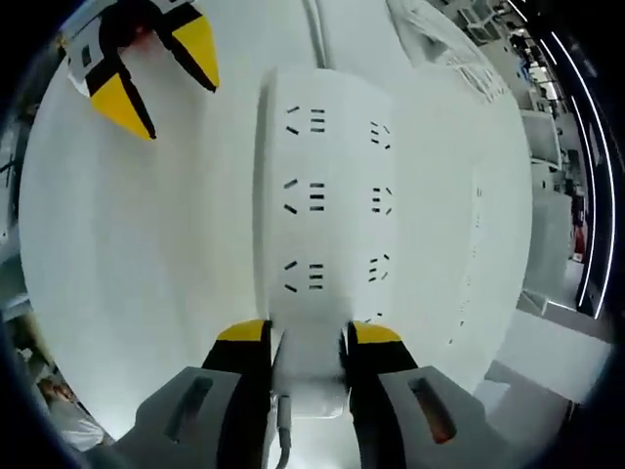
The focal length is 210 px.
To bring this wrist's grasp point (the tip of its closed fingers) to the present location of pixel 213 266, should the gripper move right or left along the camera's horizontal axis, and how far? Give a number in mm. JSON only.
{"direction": "left", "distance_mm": 77}

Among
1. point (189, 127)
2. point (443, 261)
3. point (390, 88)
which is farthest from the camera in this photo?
point (443, 261)

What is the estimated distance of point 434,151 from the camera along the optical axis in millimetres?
182

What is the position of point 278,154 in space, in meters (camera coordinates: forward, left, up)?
(0.114, 0.019, 0.046)

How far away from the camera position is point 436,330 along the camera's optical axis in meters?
0.226

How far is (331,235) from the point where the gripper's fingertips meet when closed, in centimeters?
5.4

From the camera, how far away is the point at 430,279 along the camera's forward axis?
0.659ft

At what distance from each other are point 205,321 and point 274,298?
0.197ft

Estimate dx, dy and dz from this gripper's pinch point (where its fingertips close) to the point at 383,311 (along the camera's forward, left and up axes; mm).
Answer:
(17, -44, -4)

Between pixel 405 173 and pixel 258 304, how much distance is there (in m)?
0.165

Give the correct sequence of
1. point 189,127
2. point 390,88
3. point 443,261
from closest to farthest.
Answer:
point 189,127 → point 390,88 → point 443,261

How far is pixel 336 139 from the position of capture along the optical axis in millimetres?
116

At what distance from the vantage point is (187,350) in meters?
0.123

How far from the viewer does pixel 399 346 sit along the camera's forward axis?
79 mm

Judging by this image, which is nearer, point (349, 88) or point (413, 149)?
point (349, 88)

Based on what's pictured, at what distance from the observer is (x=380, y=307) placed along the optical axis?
0.468 feet

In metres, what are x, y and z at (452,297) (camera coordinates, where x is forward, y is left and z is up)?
(0.228, -0.195, -0.087)

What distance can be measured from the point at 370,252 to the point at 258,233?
75mm

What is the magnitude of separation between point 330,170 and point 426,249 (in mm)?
141

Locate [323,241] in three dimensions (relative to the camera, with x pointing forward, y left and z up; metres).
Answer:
(0.122, -0.007, -0.005)

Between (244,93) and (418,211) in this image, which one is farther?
(418,211)

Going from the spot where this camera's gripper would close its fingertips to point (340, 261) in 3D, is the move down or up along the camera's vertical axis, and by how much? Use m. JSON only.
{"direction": "up", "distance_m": 0.039}

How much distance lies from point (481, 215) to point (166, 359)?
1.374 feet

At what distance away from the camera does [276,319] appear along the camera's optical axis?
0.122 m

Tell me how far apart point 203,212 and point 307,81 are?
0.108 meters

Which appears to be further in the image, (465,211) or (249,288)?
(465,211)

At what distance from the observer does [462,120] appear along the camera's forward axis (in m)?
0.202
